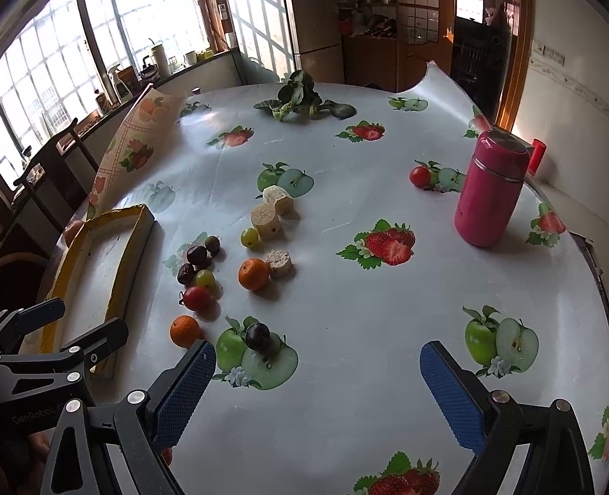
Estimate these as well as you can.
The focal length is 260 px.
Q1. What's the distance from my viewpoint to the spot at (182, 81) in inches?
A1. 50.2 inches

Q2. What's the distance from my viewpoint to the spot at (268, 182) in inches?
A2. 16.1 inches

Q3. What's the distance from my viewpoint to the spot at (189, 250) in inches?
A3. 12.8 inches

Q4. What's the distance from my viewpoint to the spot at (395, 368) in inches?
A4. 8.1 inches

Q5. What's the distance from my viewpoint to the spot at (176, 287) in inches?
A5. 12.5 inches

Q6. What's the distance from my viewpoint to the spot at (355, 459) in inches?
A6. 6.3 inches

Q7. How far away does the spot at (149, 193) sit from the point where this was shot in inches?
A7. 17.7 inches

